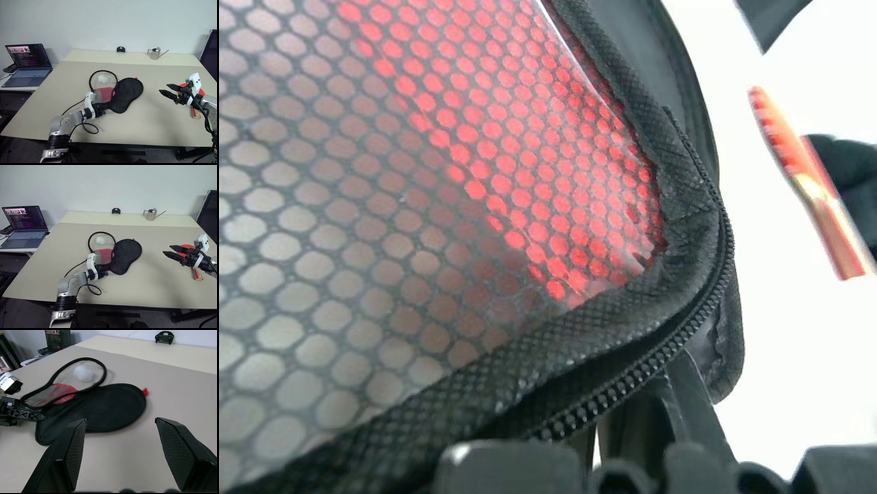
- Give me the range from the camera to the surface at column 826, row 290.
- About 33.5cm.
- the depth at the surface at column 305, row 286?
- About 12.2cm.
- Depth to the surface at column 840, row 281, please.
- About 37.0cm.
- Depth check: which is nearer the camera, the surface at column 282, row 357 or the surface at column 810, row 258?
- The surface at column 282, row 357.
